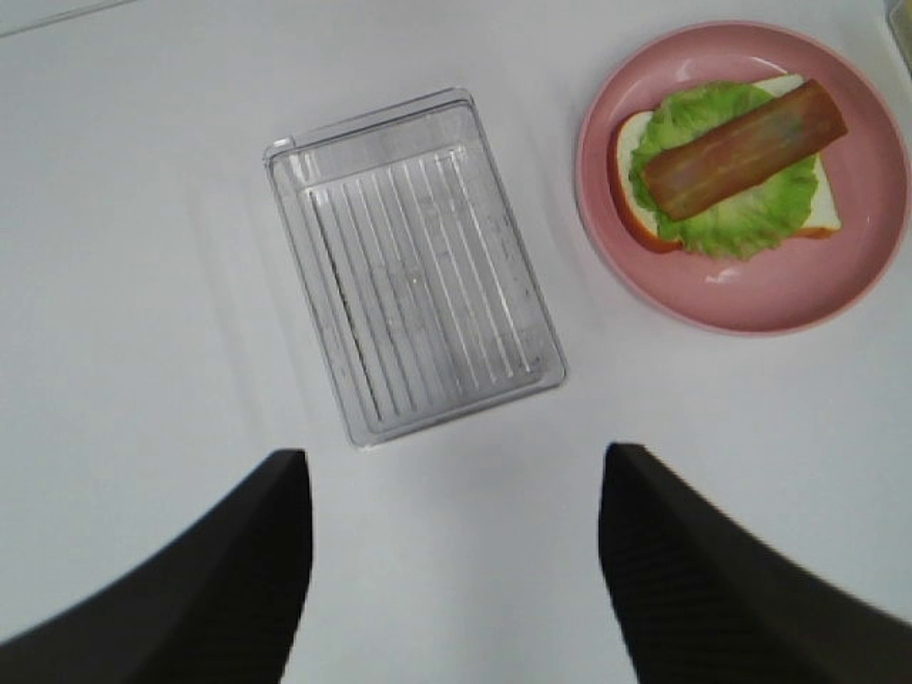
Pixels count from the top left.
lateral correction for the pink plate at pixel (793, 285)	right
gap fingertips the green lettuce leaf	38 cm
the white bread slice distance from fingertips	41 cm
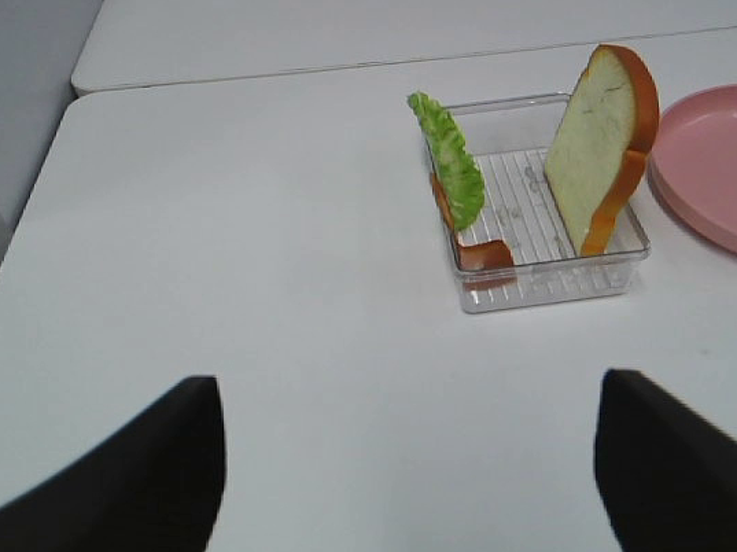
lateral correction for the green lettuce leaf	right
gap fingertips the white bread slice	40 cm
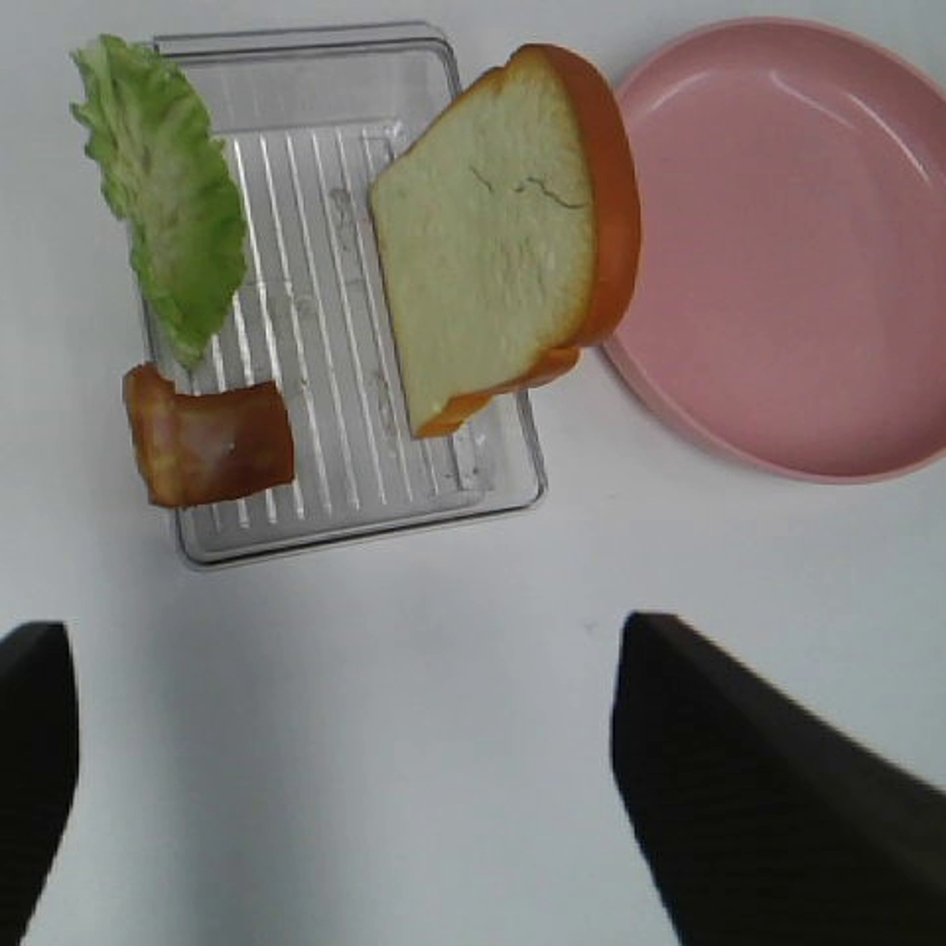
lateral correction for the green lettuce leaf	left
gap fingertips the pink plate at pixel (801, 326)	38 cm
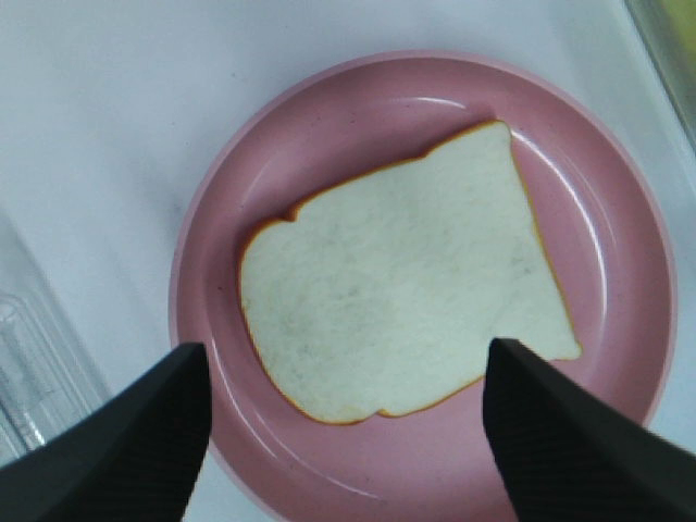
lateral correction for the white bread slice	right
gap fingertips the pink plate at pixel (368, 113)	15 cm
